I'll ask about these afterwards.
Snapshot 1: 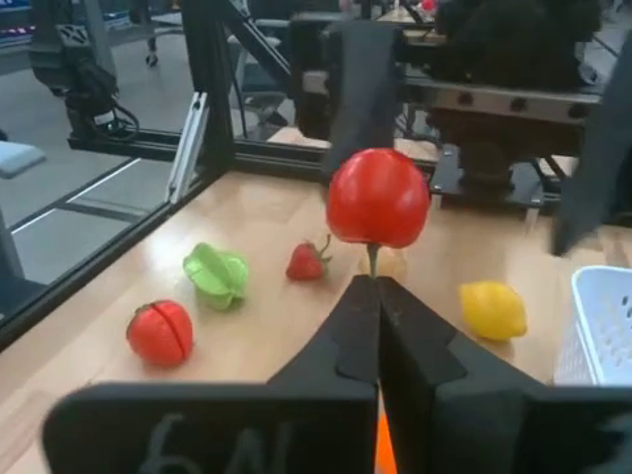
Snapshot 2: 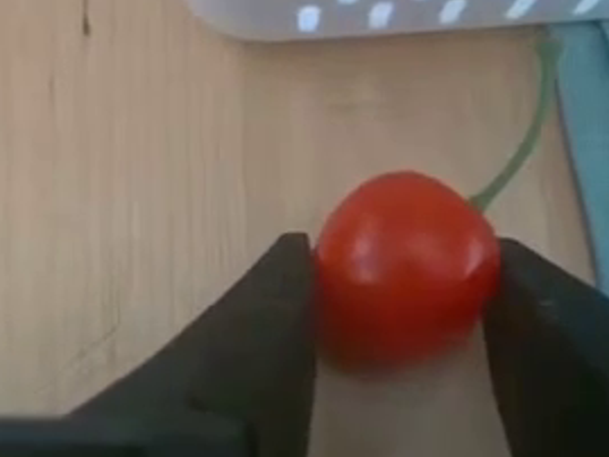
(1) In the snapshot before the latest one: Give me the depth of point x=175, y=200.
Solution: 53.9 centimeters
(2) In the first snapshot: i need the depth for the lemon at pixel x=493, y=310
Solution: 31.8 centimeters
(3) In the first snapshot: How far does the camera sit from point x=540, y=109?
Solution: 15.4 centimeters
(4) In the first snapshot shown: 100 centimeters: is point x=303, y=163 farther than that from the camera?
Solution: no
